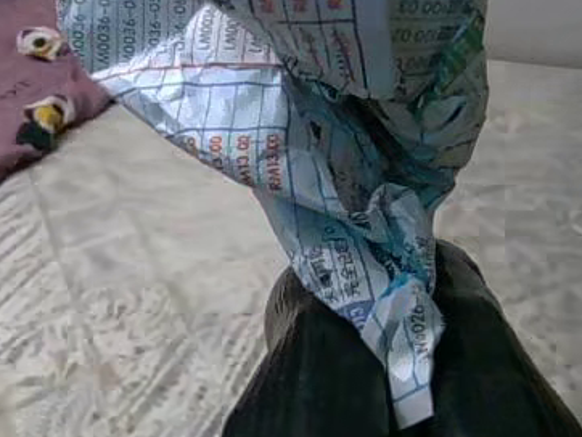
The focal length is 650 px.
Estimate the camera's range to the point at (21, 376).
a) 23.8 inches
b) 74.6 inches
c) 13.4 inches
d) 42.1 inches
a)
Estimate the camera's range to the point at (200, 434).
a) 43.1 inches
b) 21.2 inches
b)
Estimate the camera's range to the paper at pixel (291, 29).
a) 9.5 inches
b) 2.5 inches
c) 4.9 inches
b)
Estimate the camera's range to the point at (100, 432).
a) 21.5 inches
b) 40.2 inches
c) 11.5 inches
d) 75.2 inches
a)
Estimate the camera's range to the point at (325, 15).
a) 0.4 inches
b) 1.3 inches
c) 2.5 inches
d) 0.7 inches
c)
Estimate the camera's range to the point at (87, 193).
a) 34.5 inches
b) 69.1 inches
a)
